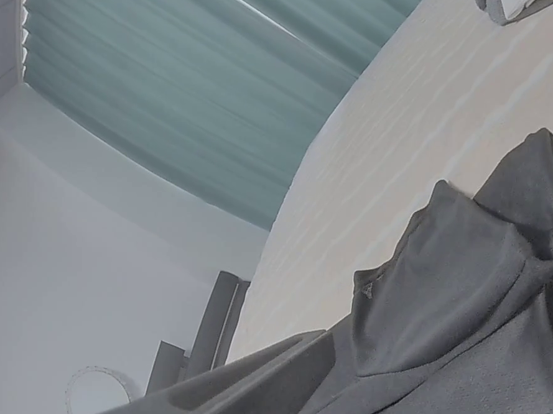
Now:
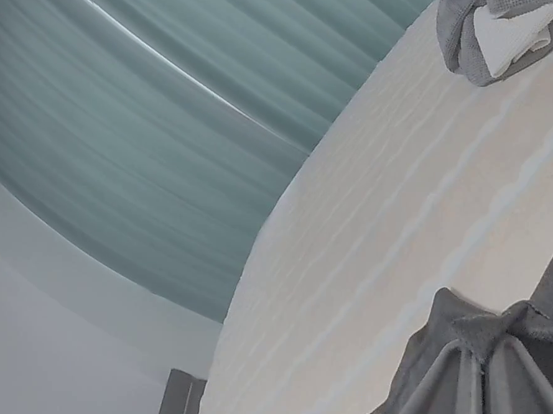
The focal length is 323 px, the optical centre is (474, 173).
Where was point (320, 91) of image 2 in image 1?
[371, 19]
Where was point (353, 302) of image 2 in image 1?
[380, 195]
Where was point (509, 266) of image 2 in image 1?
[486, 165]
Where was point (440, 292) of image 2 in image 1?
[439, 183]
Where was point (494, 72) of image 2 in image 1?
[508, 15]
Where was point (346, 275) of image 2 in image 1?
[379, 175]
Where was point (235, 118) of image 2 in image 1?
[289, 42]
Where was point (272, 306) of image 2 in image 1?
[317, 206]
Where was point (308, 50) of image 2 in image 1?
out of view
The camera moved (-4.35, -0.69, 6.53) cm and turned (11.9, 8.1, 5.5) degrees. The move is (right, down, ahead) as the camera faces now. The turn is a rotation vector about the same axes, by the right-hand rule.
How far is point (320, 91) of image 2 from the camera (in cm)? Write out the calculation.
Match in image 1: (371, 19)
Lens distortion: too large to triangulate
Depth: about 143.0 cm
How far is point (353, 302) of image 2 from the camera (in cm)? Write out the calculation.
Match in image 1: (380, 195)
Lens distortion: too large to triangulate
Depth: about 29.1 cm
